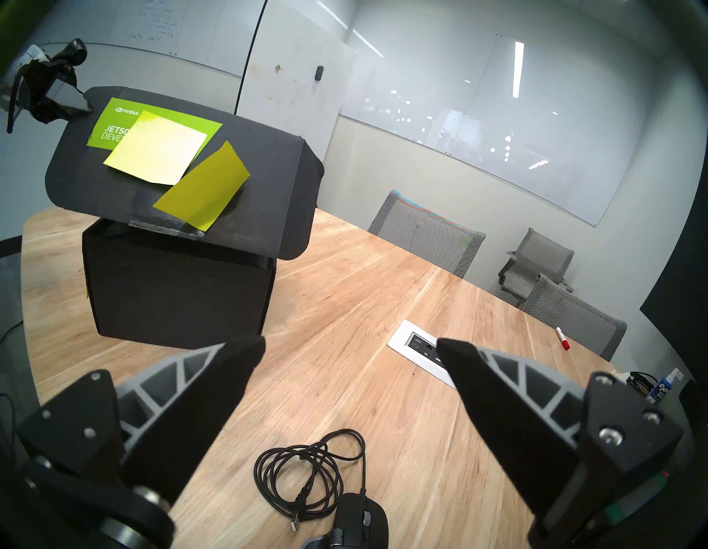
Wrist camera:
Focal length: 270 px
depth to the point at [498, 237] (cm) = 240
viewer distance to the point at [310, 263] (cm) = 70
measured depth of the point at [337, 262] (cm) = 76
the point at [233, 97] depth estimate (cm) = 195
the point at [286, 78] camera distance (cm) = 196
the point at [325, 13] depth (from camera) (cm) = 218
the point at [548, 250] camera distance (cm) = 215
